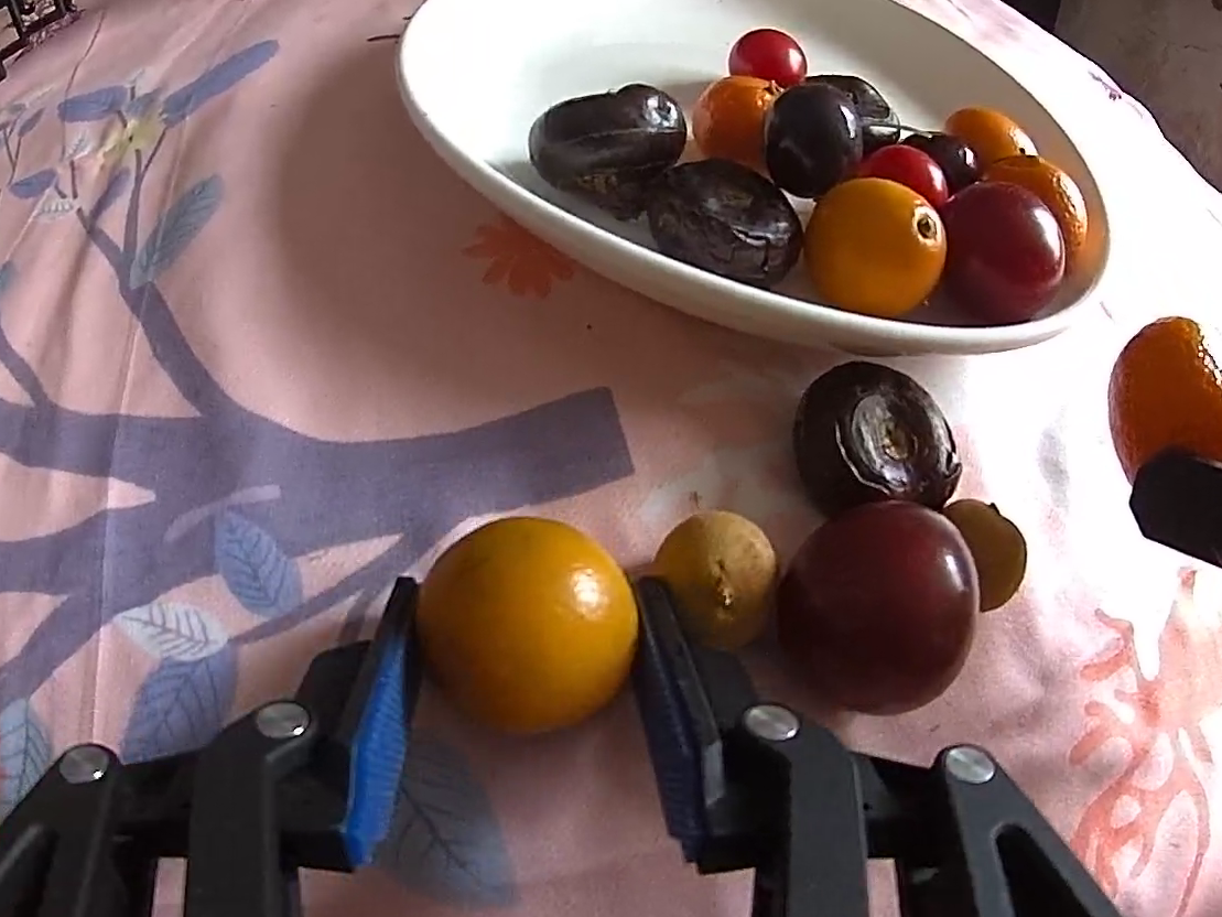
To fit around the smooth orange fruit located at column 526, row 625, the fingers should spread 3cm.
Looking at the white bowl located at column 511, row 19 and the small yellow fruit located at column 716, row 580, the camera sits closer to the small yellow fruit.
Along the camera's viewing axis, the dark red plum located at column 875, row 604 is 10cm out.
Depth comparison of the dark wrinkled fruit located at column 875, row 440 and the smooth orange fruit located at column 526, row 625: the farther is the dark wrinkled fruit.
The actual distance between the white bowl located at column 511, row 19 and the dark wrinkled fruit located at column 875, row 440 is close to 21cm.
